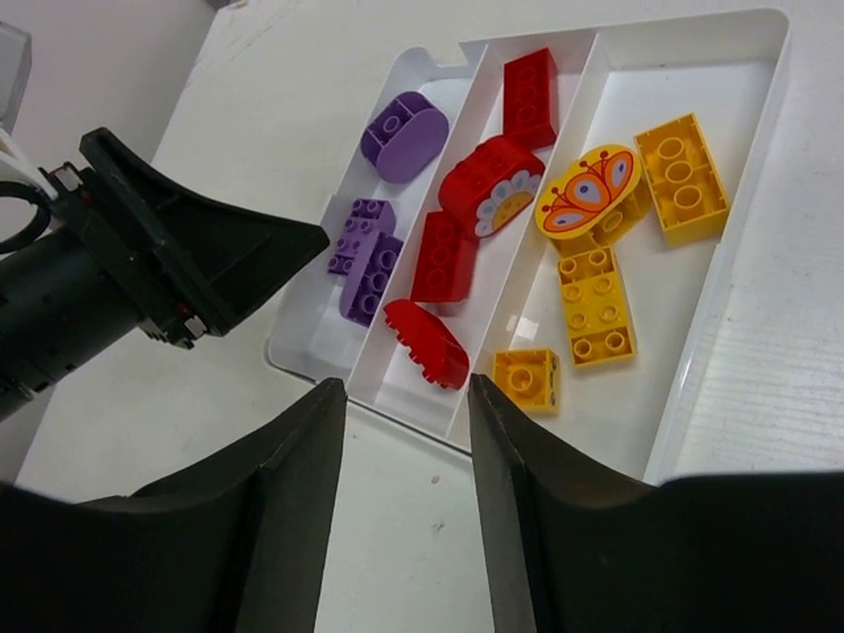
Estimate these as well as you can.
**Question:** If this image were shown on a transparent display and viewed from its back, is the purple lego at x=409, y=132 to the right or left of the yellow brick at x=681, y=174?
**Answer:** right

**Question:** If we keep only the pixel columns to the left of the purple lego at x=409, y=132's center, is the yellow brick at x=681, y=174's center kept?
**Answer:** no

